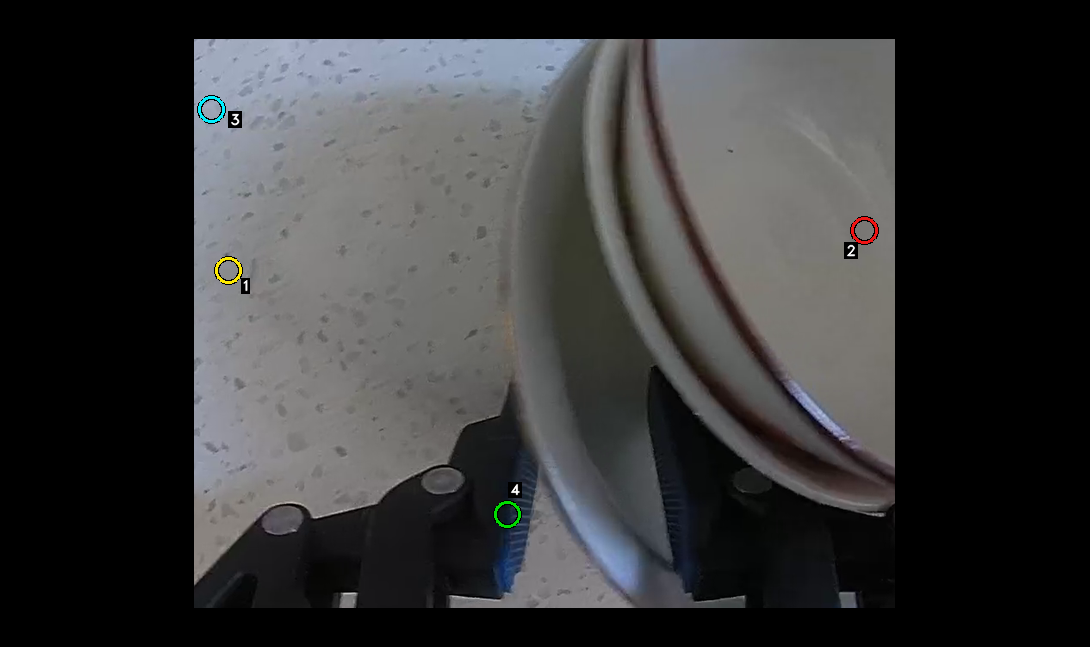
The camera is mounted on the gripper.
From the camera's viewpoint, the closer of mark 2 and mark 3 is mark 2.
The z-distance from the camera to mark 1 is 0.151 m.
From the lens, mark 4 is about 0.078 m away.
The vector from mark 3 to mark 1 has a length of 0.064 m.
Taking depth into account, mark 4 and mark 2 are 0.123 m apart.
